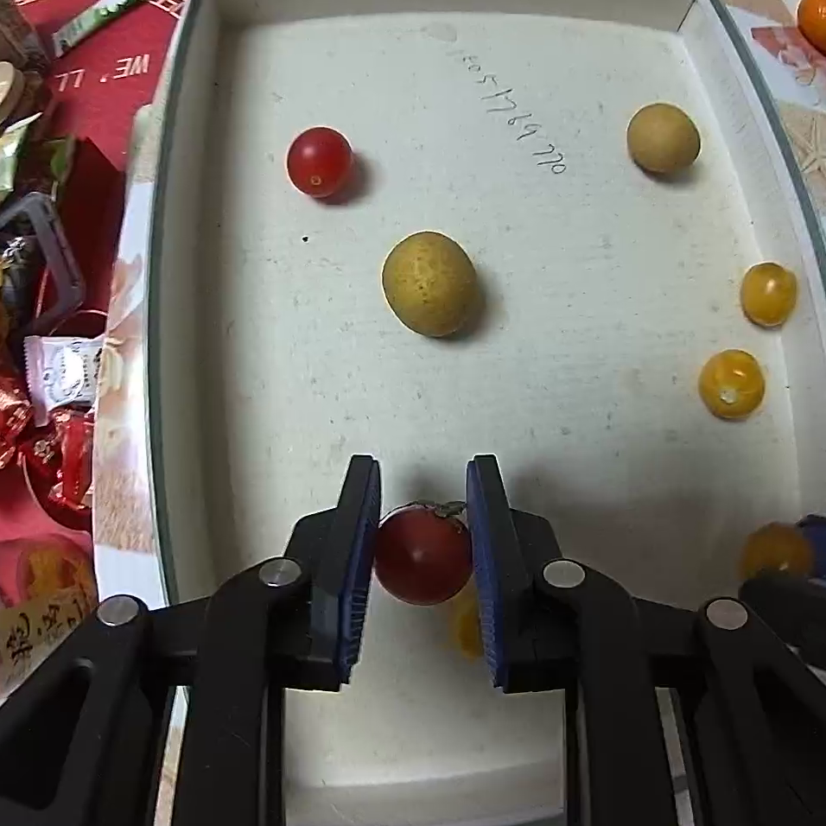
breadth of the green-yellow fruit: 0.027 metres.
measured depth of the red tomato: 0.110 metres.
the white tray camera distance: 0.187 metres.
